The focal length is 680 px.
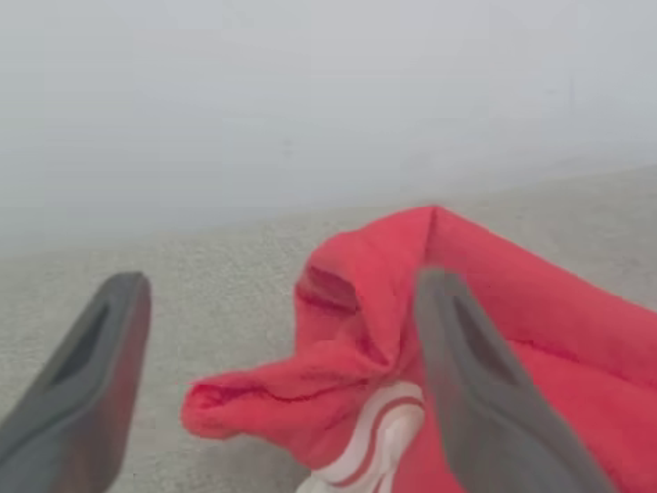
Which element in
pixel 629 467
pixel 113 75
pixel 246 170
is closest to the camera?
pixel 629 467

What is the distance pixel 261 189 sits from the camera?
565mm

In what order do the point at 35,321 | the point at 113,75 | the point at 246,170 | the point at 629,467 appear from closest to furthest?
the point at 629,467
the point at 35,321
the point at 113,75
the point at 246,170

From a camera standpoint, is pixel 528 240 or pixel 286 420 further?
pixel 528 240

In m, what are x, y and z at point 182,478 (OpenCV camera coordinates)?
(-0.051, 0.081, 0.235)

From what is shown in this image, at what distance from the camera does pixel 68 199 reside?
0.508m

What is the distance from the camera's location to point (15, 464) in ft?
0.230

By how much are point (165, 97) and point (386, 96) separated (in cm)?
17.7

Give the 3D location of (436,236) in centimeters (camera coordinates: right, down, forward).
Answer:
(3.3, -0.3, 21.5)

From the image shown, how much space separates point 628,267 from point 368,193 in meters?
0.279

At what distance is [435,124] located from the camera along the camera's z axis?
0.586m

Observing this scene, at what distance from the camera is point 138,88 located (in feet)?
1.560

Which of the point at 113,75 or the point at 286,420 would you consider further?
the point at 113,75

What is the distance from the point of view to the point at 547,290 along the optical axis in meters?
0.214

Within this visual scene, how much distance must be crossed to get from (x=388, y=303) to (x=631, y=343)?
0.266ft

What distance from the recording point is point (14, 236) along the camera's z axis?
509mm

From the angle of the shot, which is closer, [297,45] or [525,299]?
[525,299]

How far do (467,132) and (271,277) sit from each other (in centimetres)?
33.0

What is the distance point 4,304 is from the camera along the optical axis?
304 millimetres

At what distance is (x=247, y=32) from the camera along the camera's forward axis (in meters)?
0.480

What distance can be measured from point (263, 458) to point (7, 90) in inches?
13.11

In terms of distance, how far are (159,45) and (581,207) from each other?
298mm

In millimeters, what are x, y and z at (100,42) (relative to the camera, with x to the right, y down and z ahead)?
(-154, -137, 448)
